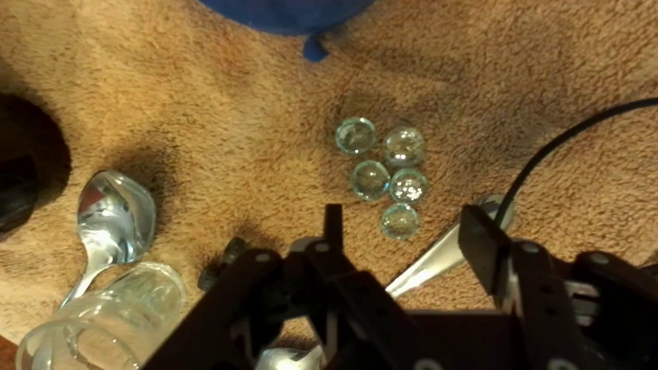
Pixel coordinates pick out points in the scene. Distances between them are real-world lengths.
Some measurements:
- dist pixel (87, 210) to pixel (427, 47)? Round it.
- around 17 centimetres
- Out of pixel (625, 60) and pixel (9, 332), which is closer in?
- pixel (625, 60)
- What is the distance between the camera and pixel (324, 153)? Round it.
- around 18 centimetres
- Based on this photo, what's the distance between pixel (443, 125) and pixel (324, 153)? Round it.
- around 6 centimetres
- Find the distance between pixel (443, 125) and the camera. Round it.
- around 18 centimetres
- Guess how far pixel (285, 117) is from the lens. Round it.
- around 18 centimetres
- If I'm looking through this camera, how far away is pixel (87, 210)? Round it.
- around 17 centimetres
